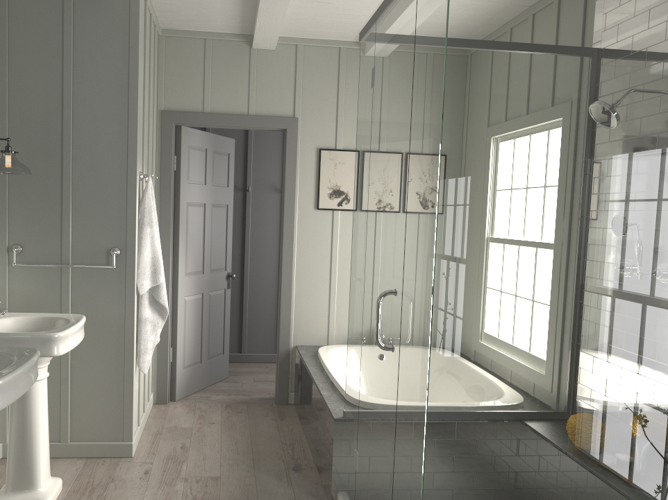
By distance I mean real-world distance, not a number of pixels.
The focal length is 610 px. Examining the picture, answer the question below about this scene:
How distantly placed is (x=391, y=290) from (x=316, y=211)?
8.25 ft

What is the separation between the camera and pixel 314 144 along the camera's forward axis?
183 inches

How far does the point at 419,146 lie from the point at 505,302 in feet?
1.85

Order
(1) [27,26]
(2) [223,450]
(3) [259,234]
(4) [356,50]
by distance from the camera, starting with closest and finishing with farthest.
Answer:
(1) [27,26] → (2) [223,450] → (4) [356,50] → (3) [259,234]

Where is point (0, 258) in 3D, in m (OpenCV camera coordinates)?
(-1.88, 0.05, 3.34)

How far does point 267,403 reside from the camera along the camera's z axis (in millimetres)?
4711

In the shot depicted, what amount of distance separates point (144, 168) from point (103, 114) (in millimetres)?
447

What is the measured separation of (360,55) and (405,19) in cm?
75

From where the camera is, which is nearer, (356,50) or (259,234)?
(356,50)

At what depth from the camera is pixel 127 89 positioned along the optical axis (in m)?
3.42

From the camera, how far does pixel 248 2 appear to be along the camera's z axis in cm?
383

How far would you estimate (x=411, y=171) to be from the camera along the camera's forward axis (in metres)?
2.11

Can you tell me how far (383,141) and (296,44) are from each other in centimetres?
241

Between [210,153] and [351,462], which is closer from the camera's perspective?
[351,462]

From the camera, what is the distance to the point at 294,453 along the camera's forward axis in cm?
377

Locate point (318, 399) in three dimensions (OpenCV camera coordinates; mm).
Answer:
(-94, 875, 3583)

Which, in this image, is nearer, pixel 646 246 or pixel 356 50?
pixel 646 246

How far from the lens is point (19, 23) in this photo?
3.30m

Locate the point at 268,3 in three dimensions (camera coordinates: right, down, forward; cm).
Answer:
(-38, -143, 356)

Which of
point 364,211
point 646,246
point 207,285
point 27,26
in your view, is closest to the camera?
point 646,246

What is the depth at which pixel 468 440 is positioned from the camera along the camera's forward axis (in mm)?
1910

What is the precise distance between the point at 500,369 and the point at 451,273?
0.34m

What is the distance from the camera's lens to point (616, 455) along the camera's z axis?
2.00 metres
